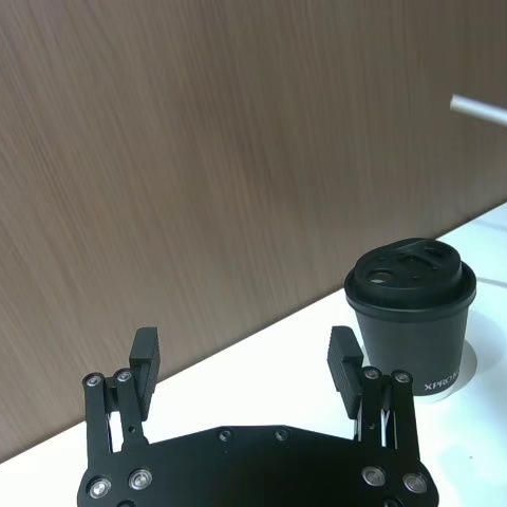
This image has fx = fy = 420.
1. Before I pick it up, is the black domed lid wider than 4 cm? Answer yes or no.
Yes.
